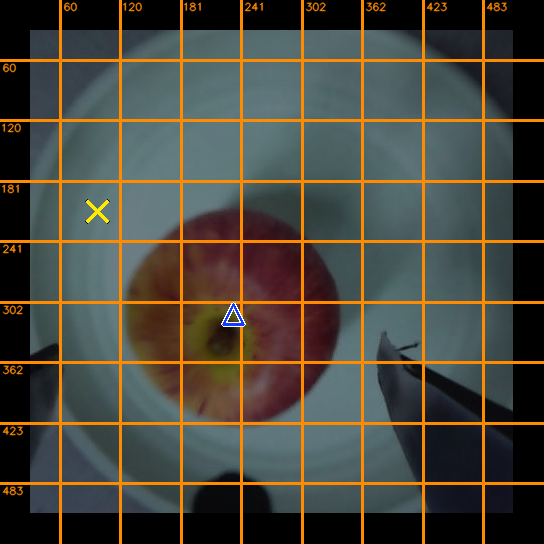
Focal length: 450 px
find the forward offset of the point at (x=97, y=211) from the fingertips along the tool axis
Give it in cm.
8.4 centimetres
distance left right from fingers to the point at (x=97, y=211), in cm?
left by 5.7 centimetres
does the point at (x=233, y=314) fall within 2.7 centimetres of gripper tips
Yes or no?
yes
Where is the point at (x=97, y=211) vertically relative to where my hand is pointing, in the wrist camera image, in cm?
up by 2.4 centimetres
